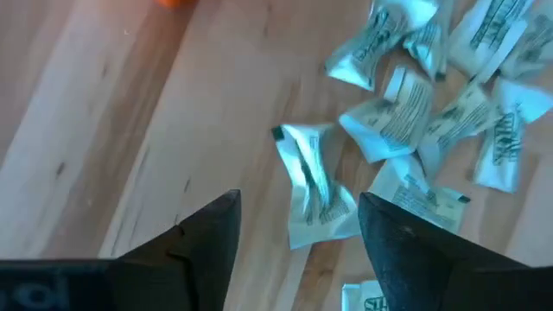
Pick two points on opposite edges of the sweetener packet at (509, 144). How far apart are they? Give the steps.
Actual size ≈ 5.8 cm
Edges: (497, 188), (526, 85)
Size in pixels = √((526 - 497)² + (188 - 85)²) = 107 px
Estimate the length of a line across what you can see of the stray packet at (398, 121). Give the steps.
Actual size ≈ 2.9 cm
Edges: (378, 98), (417, 143)
Size in pixels = √((417 - 378)² + (143 - 98)²) = 60 px
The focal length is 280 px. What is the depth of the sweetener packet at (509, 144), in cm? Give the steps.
Depth = focal length × actual size / size in pixels = 280 × 5.8 / 107 = 15.2 cm
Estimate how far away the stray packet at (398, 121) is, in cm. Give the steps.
Depth = focal length × actual size / size in pixels = 280 × 2.9 / 60 = 13.5 cm
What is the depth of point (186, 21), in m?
0.124
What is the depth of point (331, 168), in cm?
13.8
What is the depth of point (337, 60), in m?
0.137
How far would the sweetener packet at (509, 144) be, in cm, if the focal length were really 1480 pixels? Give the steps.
Depth = focal length × actual size / size in pixels = 1480 × 5.8 / 107 = 80.2 cm
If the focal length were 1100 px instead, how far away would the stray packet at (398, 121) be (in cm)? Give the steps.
Depth = focal length × actual size / size in pixels = 1100 × 2.9 / 60 = 53.2 cm
